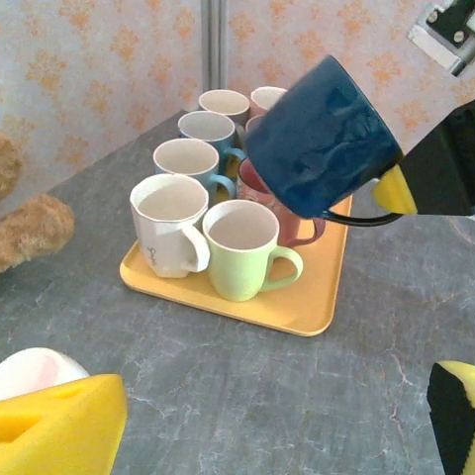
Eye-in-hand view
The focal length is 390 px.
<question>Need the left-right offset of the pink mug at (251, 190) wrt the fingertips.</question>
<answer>Left by 28mm.</answer>
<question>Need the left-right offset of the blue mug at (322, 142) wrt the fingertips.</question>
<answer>Right by 29mm.</answer>
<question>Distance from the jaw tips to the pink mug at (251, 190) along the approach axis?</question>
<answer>356mm.</answer>
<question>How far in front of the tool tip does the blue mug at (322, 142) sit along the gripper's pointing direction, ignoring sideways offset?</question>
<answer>180mm.</answer>
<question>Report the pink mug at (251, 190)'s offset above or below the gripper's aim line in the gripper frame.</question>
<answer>Down by 73mm.</answer>
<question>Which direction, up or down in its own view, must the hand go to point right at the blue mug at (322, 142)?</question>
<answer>Up.</answer>
